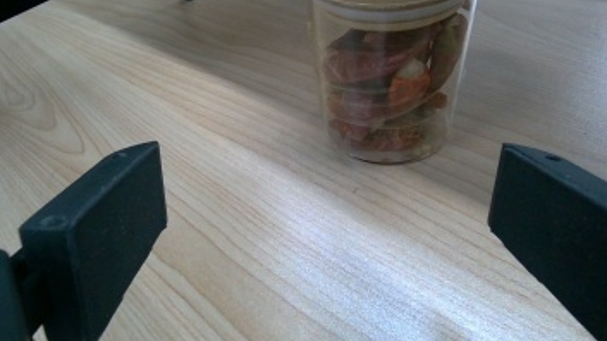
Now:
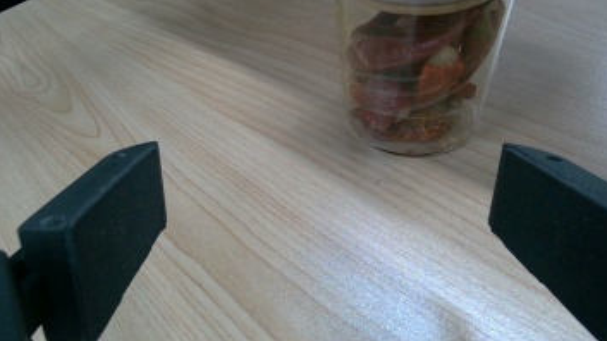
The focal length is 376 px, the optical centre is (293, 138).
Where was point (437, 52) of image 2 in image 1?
[405, 65]
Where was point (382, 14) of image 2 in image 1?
[352, 31]
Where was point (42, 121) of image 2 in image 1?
[26, 138]
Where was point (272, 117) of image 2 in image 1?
[253, 130]
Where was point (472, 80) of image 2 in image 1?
[441, 90]
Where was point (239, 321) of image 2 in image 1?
[222, 330]
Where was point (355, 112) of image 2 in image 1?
[332, 123]
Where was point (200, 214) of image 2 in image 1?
[183, 227]
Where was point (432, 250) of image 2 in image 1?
[407, 255]
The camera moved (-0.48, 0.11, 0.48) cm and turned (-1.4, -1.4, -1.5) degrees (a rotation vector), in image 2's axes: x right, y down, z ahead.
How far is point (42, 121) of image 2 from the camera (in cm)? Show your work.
Same point in image 1: (26, 138)
Lens distortion: small
With the camera's turn undone = (26, 138) rotated by (1.4, 1.4, 1.5) degrees = (40, 122)
Shift in x = 40 - 42 = -2 px, too small to triangulate
Depth ~ 21.2 cm
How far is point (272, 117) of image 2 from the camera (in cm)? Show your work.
Same point in image 1: (253, 130)
Lens distortion: small
With the camera's turn undone = (253, 130) rotated by (1.4, 1.4, 1.5) degrees = (263, 120)
Shift in x = 263 - 272 = -9 px, too small to triangulate
Depth ~ 18.1 cm
